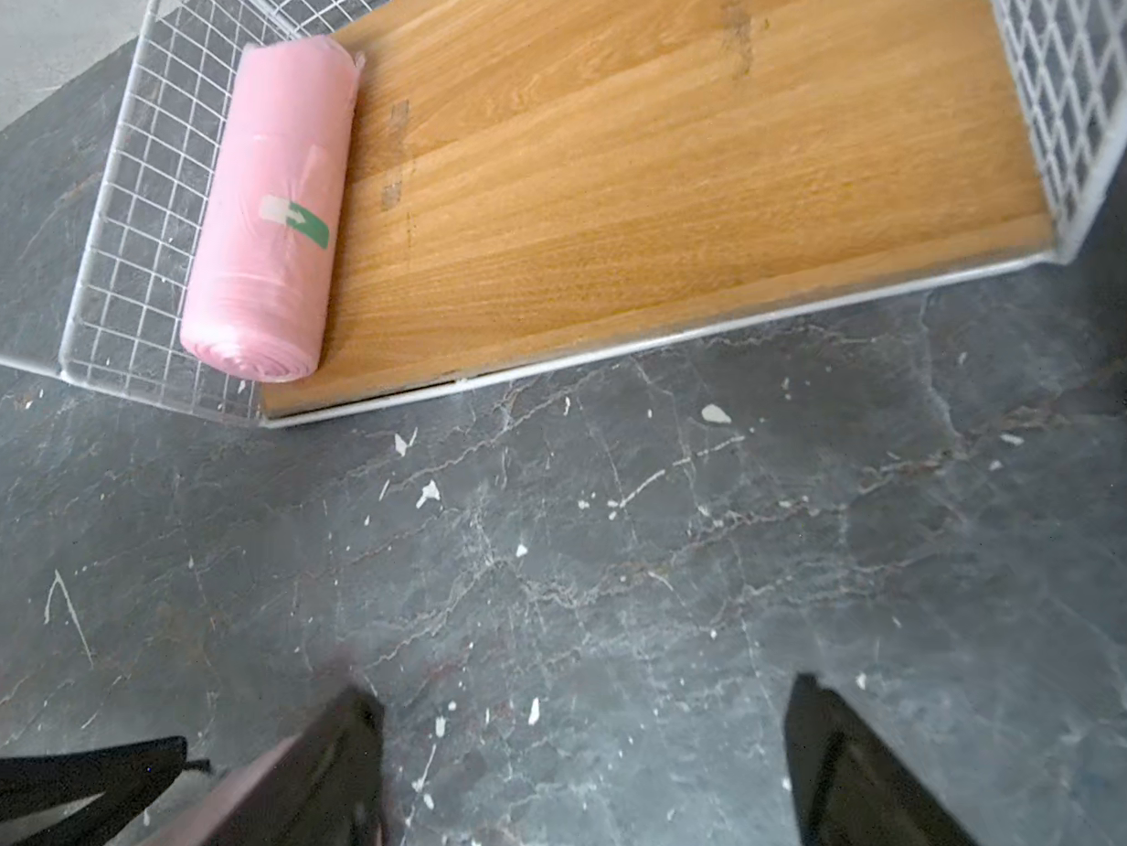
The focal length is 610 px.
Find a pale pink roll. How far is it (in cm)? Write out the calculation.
Position in the image: (265, 250)
Endpoints: (243, 377), (302, 40)
Size in pixels = sqrt((302 - 243)**2 + (377 - 40)**2) = 342 px
Physical size ~ 13.5 cm
Distance from the camera = focal length * physical size / size in pixels = 610 * 13.5 / 342 = 24.1 cm
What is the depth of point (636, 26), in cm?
22.4
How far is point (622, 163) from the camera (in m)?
0.21
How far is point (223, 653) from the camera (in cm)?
25.5
